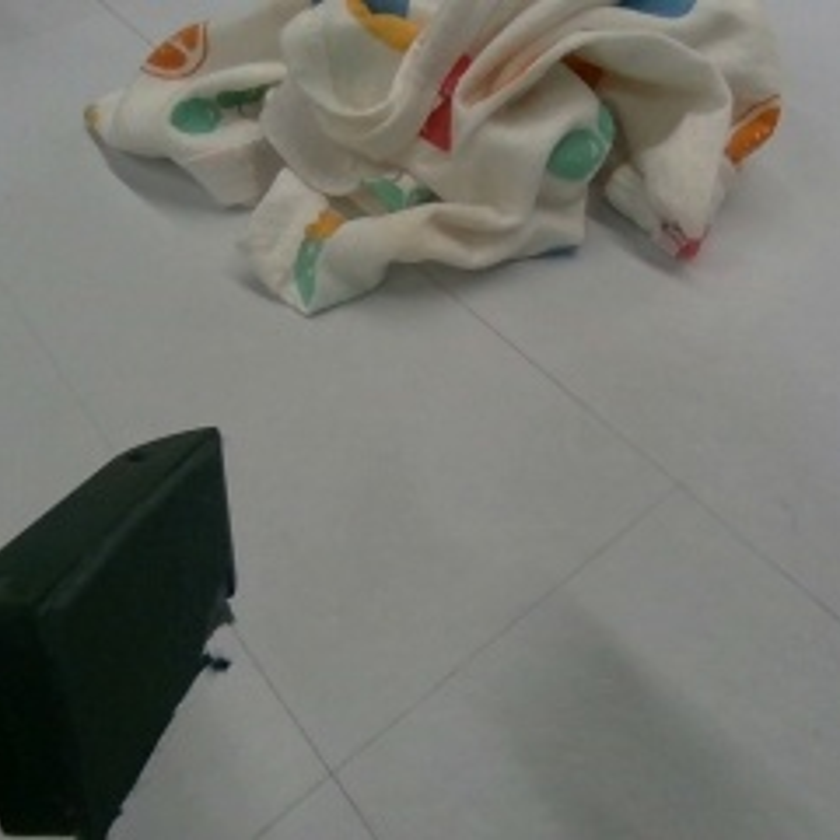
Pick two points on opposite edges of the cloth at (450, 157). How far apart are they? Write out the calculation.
True size ≈ 17.5 cm
Endpoints: (155, 157), (747, 157)
Size in pixels = 747 − 155 = 592 px
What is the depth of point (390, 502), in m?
0.17
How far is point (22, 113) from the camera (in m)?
0.26
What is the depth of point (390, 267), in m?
0.22
